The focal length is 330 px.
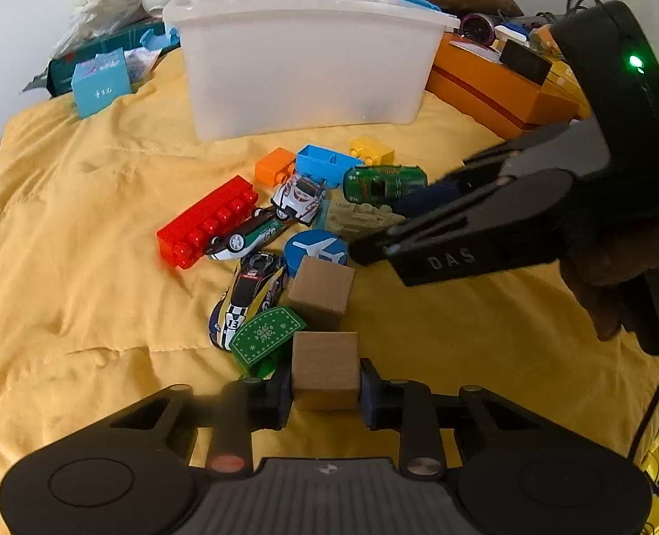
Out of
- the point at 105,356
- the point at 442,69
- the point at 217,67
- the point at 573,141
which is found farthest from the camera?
the point at 442,69

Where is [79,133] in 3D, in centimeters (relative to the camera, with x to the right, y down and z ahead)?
(-29.2, -16.4, 28.7)

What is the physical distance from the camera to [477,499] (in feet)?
0.146

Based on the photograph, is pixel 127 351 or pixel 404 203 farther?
pixel 404 203

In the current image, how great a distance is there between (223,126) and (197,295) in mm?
171

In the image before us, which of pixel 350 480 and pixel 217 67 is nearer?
pixel 350 480

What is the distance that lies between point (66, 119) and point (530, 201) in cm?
48.7

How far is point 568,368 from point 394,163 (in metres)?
0.214

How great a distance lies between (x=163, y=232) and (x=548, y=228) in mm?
188

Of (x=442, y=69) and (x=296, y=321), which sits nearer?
(x=296, y=321)

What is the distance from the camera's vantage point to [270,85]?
0.829ft

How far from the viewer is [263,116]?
277mm

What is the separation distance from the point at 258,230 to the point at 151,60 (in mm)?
414

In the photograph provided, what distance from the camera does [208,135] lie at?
27.2cm

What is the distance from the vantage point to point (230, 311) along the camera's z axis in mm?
159

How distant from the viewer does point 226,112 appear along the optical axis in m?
0.260

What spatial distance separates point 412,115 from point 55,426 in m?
0.399

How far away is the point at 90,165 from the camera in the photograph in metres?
0.225

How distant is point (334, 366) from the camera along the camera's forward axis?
123 millimetres

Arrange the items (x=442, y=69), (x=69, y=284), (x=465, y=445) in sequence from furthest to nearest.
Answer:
(x=442, y=69) → (x=69, y=284) → (x=465, y=445)

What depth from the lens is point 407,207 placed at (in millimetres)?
196

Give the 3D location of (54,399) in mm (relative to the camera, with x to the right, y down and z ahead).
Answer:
(-143, 66, 118)

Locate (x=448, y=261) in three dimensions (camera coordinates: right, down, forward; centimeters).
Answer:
(4.6, -0.3, 12.5)
